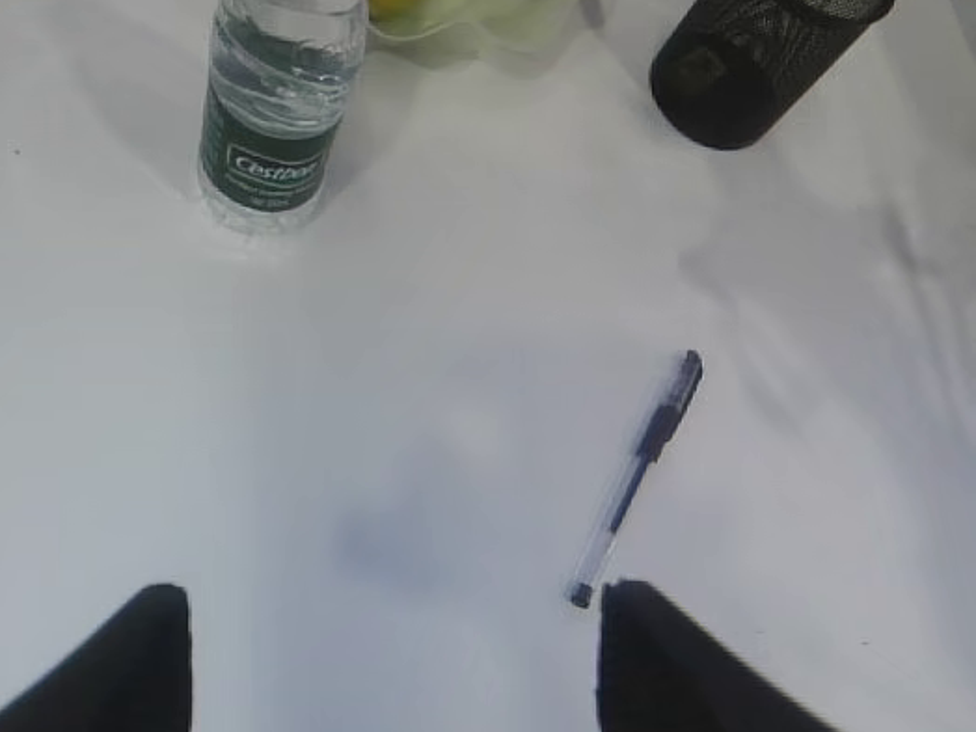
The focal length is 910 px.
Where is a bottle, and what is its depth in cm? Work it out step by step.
Pixel: (287, 47)
Edges: (207, 101), (342, 115)
Apparent size = sqrt((342 - 207)^2 + (115 - 101)^2) = 136 px
True size ≈ 5.4 cm
Distance = focal length * true size / apparent size = 910 * 5.4 / 136 = 36.1 cm
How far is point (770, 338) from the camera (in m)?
0.492
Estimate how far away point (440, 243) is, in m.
0.461
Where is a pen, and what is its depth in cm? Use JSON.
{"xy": [664, 423], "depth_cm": 44.8}
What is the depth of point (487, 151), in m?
0.489
